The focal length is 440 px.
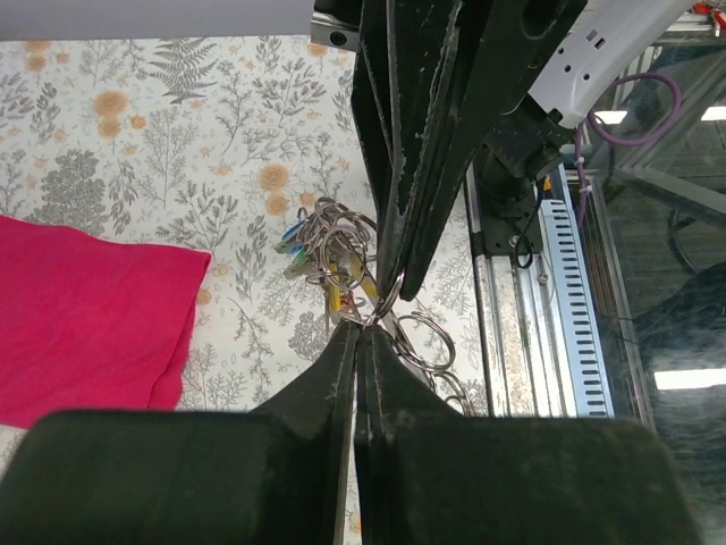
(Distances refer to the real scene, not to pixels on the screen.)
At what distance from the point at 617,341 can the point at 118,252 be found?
22.99 inches

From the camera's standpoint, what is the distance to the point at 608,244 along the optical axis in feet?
1.770

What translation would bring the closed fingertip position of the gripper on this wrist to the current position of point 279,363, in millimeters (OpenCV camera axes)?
(-91, 75, 335)

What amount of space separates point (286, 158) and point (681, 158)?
631 mm

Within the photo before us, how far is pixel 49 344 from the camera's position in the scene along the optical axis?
0.474 metres

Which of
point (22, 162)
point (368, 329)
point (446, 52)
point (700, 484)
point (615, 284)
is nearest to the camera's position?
point (446, 52)

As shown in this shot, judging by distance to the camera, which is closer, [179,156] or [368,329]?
[368,329]

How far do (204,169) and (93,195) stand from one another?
143 mm

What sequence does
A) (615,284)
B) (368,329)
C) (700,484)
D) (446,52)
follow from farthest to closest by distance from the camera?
(615,284), (700,484), (368,329), (446,52)

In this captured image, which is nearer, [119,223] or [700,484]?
[700,484]

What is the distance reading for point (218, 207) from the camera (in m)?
0.549

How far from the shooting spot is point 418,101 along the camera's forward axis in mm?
107

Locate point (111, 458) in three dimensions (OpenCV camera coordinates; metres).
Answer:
(-0.018, 0.013, 0.031)

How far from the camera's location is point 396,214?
0.120m

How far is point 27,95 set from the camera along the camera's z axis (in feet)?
2.000

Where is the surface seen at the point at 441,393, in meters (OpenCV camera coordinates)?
(0.081, 0.123, 0.471)

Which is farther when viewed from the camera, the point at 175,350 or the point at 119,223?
the point at 119,223

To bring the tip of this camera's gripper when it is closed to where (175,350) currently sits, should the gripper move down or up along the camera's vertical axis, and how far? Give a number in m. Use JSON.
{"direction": "down", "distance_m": 0.059}

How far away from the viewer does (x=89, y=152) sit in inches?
22.72

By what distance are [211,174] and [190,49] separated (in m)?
0.221

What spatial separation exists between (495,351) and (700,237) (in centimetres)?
32.7

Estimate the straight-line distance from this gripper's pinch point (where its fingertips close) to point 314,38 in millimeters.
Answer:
104

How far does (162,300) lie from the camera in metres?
0.490

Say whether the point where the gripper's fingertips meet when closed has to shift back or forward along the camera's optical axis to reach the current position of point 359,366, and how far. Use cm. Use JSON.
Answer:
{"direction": "back", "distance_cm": 4.3}

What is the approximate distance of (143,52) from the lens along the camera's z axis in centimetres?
63.5

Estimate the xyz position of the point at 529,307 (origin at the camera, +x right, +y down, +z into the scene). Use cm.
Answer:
(18.8, 3.3, 50.7)

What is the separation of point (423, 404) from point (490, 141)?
0.428m
